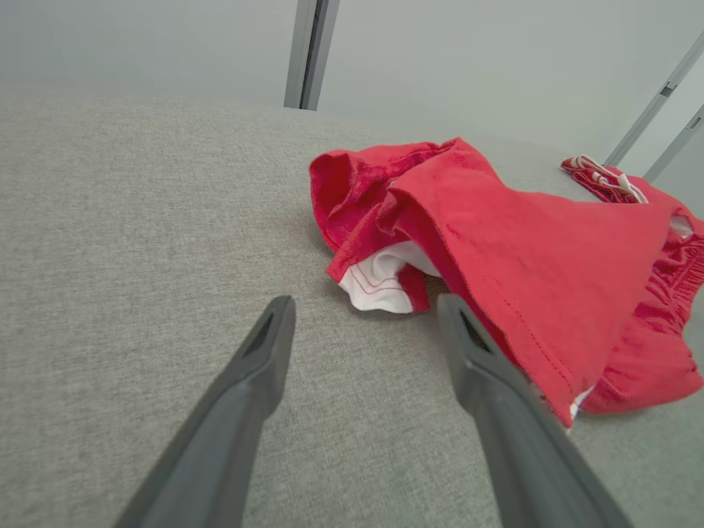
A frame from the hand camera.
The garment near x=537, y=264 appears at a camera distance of 16.2cm.
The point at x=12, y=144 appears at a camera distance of 20.8cm.
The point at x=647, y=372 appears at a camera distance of 15.7cm.
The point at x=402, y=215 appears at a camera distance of 15.6cm.
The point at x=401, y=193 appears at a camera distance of 15.0cm.
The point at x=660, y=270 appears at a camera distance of 24.8cm.
